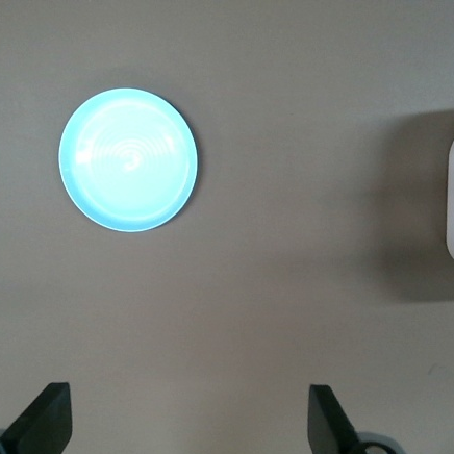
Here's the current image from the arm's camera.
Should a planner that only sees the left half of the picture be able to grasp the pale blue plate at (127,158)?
yes
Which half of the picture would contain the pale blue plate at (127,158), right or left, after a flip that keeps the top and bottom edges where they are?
right
